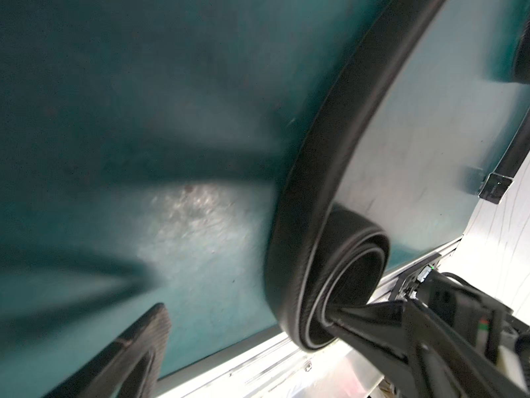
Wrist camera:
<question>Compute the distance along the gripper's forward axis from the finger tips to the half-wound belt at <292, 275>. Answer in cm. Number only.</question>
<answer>3.1</answer>
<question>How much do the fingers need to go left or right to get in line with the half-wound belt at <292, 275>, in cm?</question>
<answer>0.8 right</answer>
